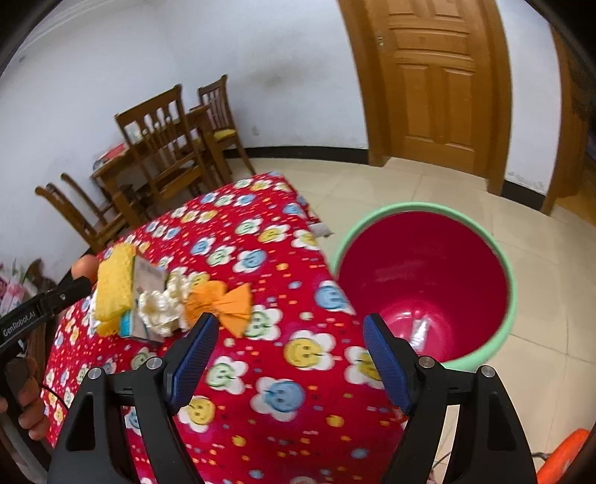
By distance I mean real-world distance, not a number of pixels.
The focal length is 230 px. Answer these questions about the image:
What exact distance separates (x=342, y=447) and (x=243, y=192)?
0.406 metres

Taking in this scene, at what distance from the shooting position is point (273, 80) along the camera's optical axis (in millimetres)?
1452

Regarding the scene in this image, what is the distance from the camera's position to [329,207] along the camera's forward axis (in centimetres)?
129.5

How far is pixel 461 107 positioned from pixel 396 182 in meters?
0.744

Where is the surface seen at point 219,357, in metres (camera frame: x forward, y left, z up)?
(0.185, 0.066, -0.092)

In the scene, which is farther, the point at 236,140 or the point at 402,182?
the point at 236,140

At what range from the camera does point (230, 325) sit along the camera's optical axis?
198 millimetres

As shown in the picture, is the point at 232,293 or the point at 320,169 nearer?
the point at 232,293

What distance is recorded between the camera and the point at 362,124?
4.487ft

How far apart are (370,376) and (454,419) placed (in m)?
0.635

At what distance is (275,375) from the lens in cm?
16.2

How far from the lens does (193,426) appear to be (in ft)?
0.453

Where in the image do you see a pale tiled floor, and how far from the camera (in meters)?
(428, 186), 1.214 meters

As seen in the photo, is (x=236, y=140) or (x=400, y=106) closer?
(x=400, y=106)

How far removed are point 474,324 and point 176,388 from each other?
0.386 metres

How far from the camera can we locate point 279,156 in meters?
2.040

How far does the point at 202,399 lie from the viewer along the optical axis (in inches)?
6.14

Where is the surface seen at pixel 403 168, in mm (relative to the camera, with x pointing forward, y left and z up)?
(1421, -783, 615)
